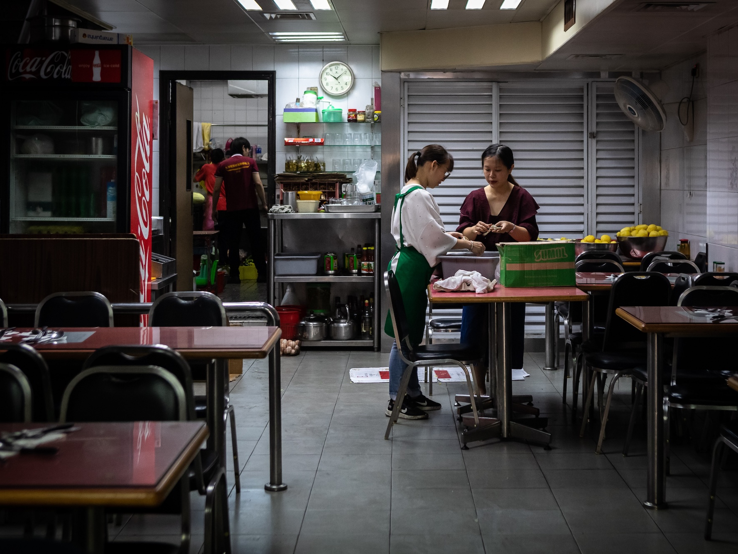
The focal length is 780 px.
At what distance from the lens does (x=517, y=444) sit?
4432mm

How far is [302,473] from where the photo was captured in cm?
398

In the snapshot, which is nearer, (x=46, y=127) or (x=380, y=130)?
(x=46, y=127)

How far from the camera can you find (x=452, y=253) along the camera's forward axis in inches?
189

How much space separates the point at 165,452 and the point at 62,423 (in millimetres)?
444

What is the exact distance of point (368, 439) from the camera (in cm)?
458

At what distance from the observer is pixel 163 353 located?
97.5 inches

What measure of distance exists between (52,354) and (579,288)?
3.00 meters

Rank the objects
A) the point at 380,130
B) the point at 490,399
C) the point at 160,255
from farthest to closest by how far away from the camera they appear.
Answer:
the point at 380,130 → the point at 160,255 → the point at 490,399

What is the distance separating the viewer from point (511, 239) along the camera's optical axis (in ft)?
17.7

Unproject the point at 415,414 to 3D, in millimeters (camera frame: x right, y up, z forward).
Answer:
(296, -884, 5011)

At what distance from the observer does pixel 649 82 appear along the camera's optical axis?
7246mm

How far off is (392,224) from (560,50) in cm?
243

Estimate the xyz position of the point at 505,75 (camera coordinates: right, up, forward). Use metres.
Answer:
(1.27, 1.87, 7.24)

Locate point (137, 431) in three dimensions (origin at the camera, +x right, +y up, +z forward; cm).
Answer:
(-60, -40, 204)

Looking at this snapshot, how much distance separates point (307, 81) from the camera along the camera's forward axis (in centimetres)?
788

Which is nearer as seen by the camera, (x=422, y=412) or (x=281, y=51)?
(x=422, y=412)

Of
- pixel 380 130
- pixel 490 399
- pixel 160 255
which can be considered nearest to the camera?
pixel 490 399

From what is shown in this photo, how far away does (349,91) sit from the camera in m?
7.82

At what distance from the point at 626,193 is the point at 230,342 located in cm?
537

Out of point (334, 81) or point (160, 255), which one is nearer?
point (160, 255)

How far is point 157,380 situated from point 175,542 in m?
1.08

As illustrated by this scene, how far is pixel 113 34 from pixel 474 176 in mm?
3592
